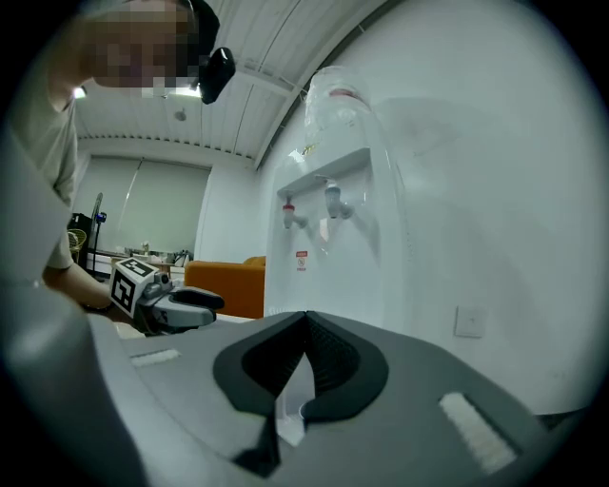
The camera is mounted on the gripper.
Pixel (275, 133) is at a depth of 215.9 centimeters.
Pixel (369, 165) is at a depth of 22.5 centimeters.
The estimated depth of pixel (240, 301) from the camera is 59.2 centimeters.
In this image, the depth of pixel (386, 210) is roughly 17.8 centimeters.
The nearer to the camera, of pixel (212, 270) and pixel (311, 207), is pixel (311, 207).
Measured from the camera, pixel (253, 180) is 293.9 centimeters away.
